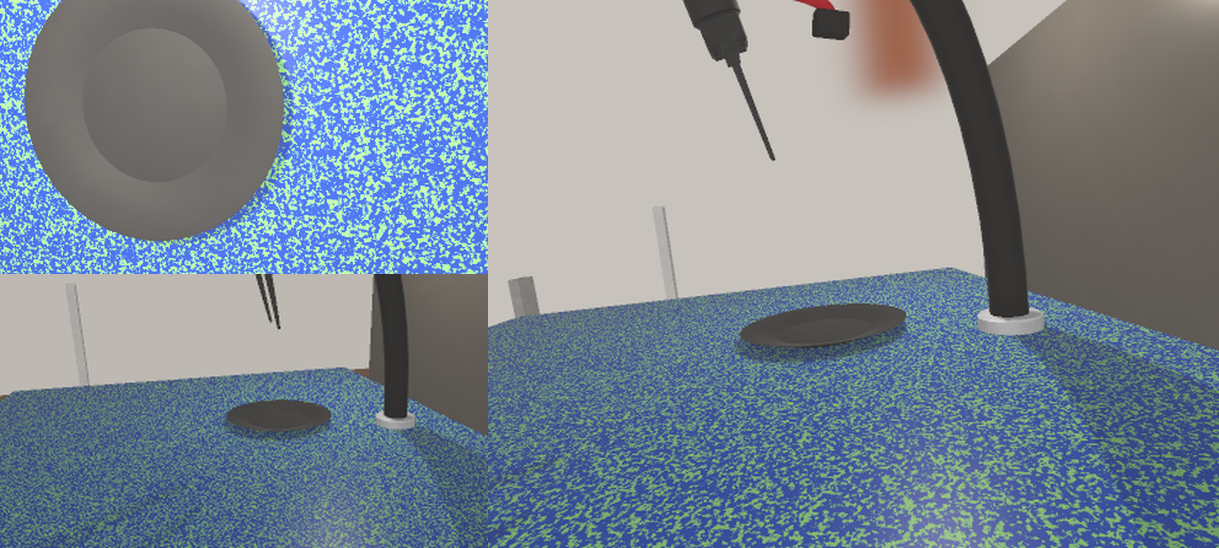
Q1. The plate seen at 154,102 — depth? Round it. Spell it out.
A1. Forty centimetres

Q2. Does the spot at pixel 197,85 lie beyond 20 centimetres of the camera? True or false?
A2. True

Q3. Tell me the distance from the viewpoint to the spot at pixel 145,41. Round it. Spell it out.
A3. Thirty-nine centimetres

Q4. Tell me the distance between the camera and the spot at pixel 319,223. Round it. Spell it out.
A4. Thirty-eight centimetres

